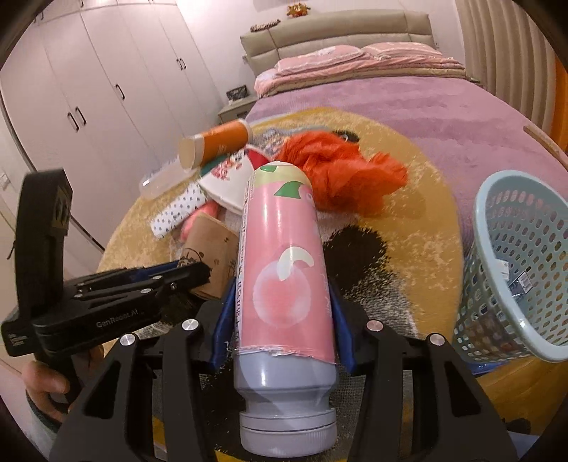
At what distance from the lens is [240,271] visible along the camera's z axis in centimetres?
10.4

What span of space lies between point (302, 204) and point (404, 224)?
10.4 cm

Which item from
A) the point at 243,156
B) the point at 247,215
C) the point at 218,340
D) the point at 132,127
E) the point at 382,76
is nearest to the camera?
the point at 218,340

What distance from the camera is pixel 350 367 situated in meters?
0.065

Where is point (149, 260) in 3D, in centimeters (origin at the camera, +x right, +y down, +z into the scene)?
(-19.1, 4.1, 26.6)

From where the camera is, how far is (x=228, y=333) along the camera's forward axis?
86 millimetres

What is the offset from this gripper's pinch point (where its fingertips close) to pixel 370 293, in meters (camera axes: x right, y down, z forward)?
(0.061, 0.009, 0.017)

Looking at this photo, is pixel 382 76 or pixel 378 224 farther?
pixel 382 76

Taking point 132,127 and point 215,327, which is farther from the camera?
point 132,127

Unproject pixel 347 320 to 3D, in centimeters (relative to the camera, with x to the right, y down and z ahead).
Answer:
(2.6, 3.7, 8.3)

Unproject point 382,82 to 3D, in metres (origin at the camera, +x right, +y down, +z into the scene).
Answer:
(0.611, -0.923, 1.031)

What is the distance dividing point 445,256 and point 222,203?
0.230 meters

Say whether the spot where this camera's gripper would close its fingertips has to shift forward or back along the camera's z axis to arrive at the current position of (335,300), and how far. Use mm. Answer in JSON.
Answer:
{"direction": "back", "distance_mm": 33}

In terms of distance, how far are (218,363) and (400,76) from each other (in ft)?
5.694

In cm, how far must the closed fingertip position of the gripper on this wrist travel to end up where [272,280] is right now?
4.1

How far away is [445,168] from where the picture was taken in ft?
1.452

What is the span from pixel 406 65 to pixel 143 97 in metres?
1.859

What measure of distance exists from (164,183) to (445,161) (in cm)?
68.3

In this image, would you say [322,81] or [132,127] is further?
[322,81]

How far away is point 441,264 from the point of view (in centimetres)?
13.7

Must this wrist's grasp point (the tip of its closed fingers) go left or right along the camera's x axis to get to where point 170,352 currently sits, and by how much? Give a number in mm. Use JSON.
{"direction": "left", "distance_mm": 40}

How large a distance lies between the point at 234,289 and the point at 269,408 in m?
0.059

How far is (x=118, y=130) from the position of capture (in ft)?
2.959

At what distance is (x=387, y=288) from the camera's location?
14.4 centimetres

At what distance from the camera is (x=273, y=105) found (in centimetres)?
117.6

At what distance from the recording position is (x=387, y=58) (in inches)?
41.48

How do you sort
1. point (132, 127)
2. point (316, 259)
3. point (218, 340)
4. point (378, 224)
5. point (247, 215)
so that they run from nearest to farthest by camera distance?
point (218, 340) → point (316, 259) → point (247, 215) → point (378, 224) → point (132, 127)
